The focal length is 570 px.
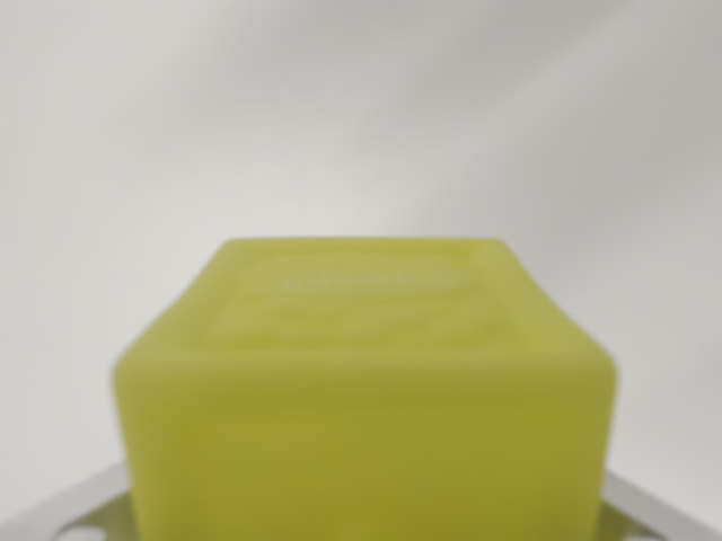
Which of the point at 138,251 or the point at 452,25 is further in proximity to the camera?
the point at 138,251

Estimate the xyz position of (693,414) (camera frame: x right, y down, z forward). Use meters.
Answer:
(0.222, 0.098, 0.396)

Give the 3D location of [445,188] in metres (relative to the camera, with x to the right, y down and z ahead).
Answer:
(0.046, -0.051, 0.349)

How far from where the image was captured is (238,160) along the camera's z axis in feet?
1.128

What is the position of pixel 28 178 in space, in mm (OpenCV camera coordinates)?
(-206, -56, 347)

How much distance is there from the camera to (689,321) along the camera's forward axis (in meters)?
0.375

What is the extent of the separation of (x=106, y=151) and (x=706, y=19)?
35.1 cm

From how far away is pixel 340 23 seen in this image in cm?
32.0

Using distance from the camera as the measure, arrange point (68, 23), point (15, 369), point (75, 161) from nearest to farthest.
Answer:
point (68, 23), point (75, 161), point (15, 369)

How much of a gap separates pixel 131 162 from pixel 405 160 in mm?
164

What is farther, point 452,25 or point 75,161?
point 75,161

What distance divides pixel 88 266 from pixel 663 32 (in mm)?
369

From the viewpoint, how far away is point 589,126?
0.337 metres

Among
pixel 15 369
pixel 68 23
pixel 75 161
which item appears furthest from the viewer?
pixel 15 369

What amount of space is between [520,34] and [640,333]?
8.05 inches

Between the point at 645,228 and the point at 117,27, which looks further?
the point at 645,228

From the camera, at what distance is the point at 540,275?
36.6 centimetres

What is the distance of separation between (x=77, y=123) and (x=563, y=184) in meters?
0.291

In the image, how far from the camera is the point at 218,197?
0.351m

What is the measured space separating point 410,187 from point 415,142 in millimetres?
27

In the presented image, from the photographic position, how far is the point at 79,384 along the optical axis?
0.391 metres

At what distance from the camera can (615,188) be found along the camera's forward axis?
348mm

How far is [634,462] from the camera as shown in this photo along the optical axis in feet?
1.339
